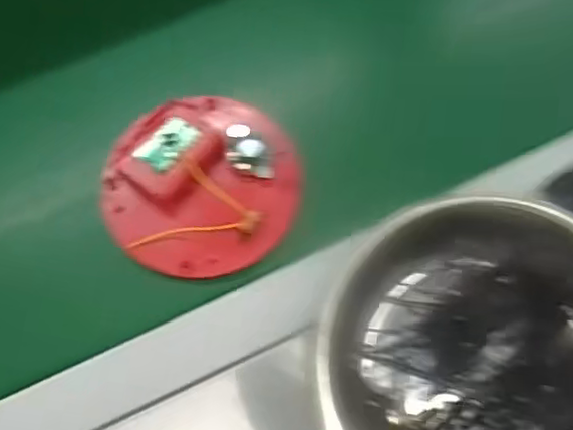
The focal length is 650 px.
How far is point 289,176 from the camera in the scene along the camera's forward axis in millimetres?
422

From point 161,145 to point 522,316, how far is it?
24.1 centimetres

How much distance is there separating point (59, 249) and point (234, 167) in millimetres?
596

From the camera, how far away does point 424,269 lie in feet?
1.290

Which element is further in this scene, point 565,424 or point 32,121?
point 32,121

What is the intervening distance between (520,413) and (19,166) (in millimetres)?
755

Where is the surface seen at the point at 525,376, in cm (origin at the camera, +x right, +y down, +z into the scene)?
(13.6, 9.2, 37.3)

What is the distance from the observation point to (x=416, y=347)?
0.378 meters

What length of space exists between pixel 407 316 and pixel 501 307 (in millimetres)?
54

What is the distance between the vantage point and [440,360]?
1.237 feet

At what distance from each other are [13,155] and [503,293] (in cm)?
73.0

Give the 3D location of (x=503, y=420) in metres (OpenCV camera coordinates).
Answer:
(0.122, 0.115, 0.367)

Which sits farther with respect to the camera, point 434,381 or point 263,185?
point 263,185

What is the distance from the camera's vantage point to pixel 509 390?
37.1cm

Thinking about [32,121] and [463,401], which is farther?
[32,121]

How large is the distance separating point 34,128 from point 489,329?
730 mm

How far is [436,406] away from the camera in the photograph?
37.0 centimetres

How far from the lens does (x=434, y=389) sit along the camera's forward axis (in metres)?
0.372

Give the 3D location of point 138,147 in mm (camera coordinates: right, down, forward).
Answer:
(-94, -43, 411)

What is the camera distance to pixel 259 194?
419mm

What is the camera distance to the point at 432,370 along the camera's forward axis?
0.376 metres

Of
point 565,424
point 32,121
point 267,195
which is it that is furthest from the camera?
point 32,121

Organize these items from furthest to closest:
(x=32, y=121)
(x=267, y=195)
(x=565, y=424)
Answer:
(x=32, y=121), (x=267, y=195), (x=565, y=424)
